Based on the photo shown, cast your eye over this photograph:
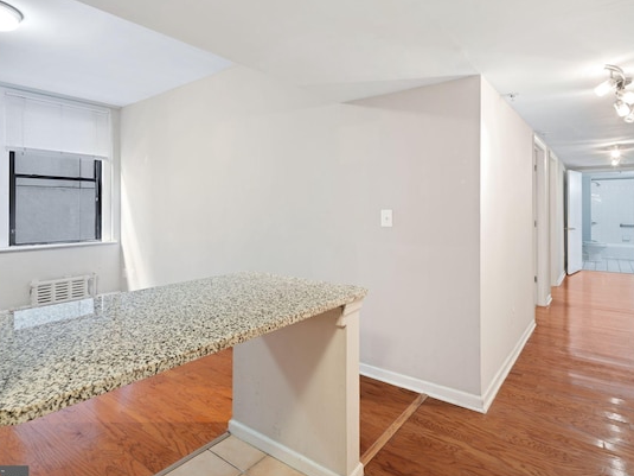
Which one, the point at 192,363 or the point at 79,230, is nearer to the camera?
the point at 192,363

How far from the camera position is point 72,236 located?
4559mm

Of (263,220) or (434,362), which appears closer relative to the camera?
(434,362)

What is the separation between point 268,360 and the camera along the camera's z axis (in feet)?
6.06

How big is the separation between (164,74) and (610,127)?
4653mm

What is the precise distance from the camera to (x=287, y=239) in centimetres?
321

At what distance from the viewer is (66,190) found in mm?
4515

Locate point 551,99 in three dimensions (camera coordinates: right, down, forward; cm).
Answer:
(183, -108, 285)

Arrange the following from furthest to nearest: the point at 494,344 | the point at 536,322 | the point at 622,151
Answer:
the point at 622,151 > the point at 536,322 > the point at 494,344

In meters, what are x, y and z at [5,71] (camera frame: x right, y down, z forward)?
(-2.90, -1.55, 3.54)

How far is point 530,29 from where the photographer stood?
5.76 ft

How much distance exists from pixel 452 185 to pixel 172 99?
324cm

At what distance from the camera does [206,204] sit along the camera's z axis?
381 cm

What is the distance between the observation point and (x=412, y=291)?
8.51ft

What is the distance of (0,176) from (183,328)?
13.3 feet

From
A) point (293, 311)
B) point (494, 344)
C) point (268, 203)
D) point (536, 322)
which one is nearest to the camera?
point (293, 311)

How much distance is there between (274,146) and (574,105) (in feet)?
8.31

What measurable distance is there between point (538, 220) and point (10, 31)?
17.8 ft

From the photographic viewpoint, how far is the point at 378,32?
1.77 meters

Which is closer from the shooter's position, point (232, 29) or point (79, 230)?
point (232, 29)

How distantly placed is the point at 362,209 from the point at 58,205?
3.75 m

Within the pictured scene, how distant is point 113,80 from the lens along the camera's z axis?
3.74m

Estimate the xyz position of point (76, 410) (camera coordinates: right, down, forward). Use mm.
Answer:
(-1512, 1082, 2367)
